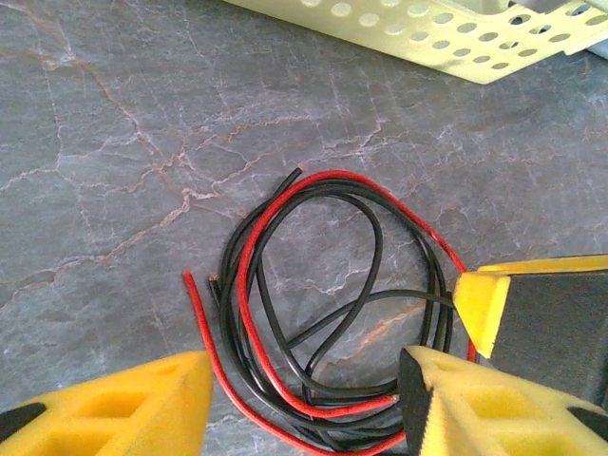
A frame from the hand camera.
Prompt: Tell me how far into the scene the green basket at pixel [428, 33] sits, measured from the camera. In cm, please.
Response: It's roughly 17.6 cm from the lens.

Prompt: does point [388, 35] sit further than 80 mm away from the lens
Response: yes

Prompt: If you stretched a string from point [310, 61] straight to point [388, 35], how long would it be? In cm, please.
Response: It's about 3.9 cm.

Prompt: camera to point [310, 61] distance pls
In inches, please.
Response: 7.1 in from the camera.

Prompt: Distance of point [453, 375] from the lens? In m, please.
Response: It's 0.074 m away.

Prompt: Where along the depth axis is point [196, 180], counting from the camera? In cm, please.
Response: It's 15.2 cm away.

